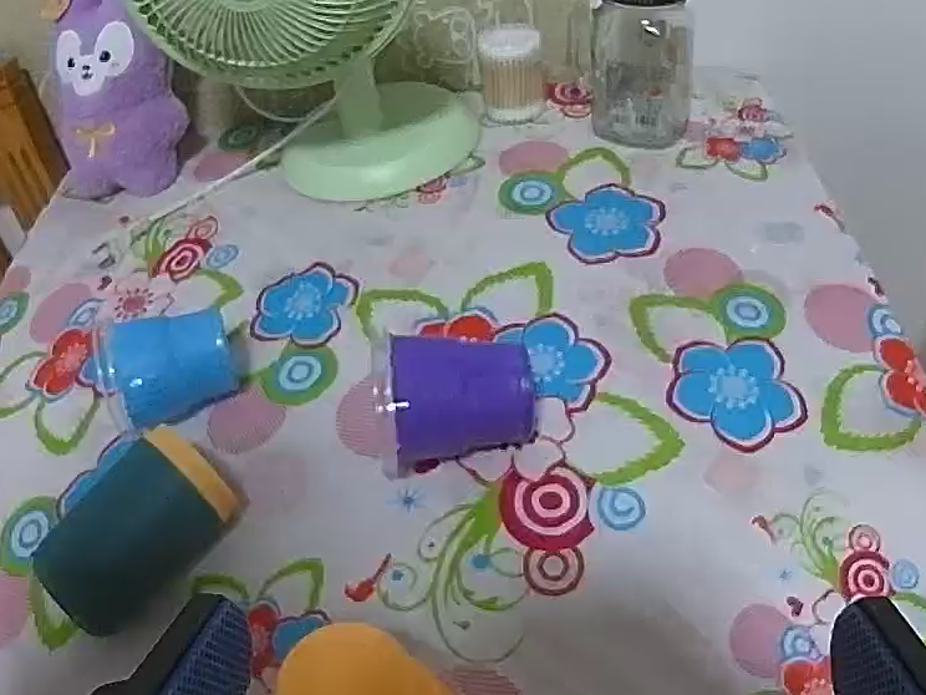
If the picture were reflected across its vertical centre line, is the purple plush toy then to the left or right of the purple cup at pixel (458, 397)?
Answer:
right
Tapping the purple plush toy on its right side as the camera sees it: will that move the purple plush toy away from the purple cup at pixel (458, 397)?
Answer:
yes
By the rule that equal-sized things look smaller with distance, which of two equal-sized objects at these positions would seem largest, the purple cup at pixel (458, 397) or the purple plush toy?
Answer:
the purple cup
